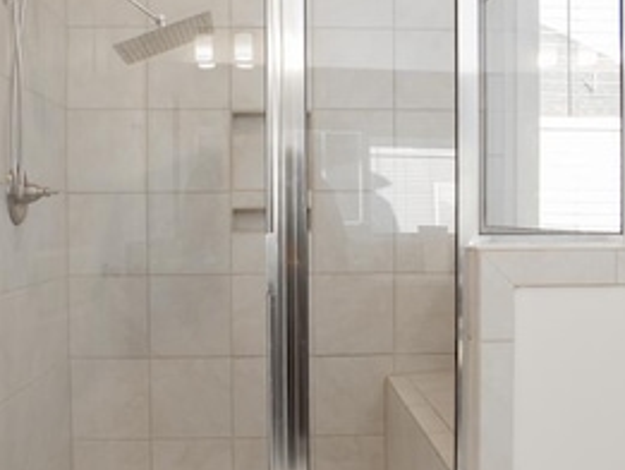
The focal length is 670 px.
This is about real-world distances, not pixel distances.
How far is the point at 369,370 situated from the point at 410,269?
24 cm

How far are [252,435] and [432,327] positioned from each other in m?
0.46

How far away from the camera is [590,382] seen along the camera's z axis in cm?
139

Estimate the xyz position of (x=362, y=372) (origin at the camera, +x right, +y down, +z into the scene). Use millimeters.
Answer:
(110, 302, 1460)

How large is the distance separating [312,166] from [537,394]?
669 mm

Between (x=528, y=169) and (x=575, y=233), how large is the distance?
0.18 m

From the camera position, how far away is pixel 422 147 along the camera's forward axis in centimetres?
143

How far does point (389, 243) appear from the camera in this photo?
1433mm

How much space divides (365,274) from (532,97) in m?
0.54

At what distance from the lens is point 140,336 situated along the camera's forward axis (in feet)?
4.93

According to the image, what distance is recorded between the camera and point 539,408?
54.7 inches

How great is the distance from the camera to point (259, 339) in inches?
56.9

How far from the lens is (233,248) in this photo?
1.45m

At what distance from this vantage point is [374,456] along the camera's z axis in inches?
57.8

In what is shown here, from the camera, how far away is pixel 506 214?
145 cm

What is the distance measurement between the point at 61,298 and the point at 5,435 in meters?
0.33

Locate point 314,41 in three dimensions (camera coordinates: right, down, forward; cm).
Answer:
(1, -41, 142)

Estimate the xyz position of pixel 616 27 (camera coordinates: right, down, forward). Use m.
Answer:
(0.67, -0.46, 1.47)
